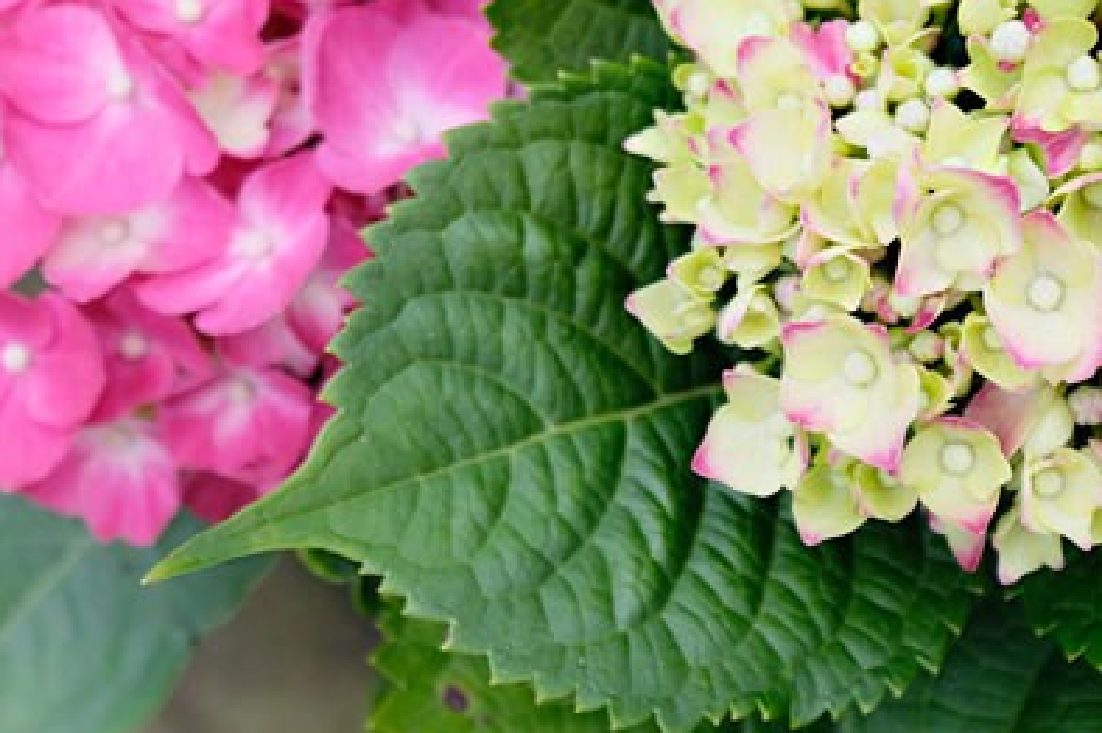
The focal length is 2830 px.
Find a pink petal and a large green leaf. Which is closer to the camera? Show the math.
Pink petal: at (398, 93), depth ≈ 51.0 cm
Large green leaf: at (580, 451), depth ≈ 46.0 cm
Depths: 46.0 < 51.0
Answer: large green leaf
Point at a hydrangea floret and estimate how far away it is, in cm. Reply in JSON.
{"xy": [1013, 177], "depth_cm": 41.6}
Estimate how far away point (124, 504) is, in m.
0.548
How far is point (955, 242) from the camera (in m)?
0.413
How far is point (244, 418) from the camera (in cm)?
52.2
